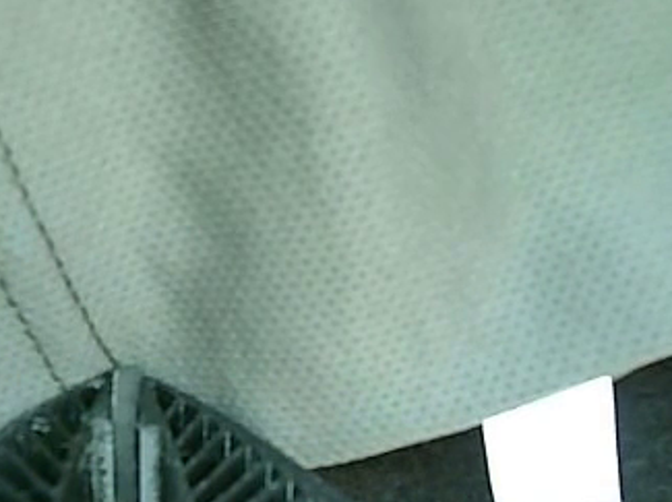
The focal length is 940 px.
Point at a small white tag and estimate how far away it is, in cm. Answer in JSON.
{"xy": [551, 449], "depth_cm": 15.4}
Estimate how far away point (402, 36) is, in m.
0.144
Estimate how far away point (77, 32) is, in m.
0.141
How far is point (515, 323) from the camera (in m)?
0.150
